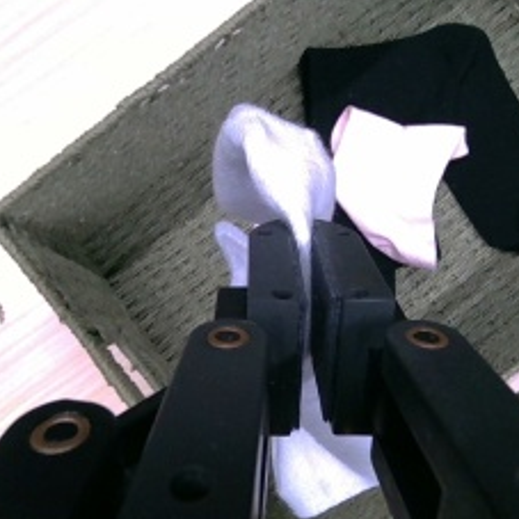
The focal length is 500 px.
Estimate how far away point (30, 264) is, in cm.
26.0
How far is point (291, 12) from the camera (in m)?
0.300
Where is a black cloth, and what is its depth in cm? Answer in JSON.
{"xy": [424, 78], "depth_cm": 36.7}
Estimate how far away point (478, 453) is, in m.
0.054
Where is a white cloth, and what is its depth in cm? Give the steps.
Location: (392, 158)
Endpoints: (380, 251), (402, 127)
Span in the image = √((402 - 380)² + (251 - 127)²) = 126 px
True span ≈ 9.1 cm
Distance = focal length × true span / span in the image = 500 × 9.1 / 126 = 36.1 cm
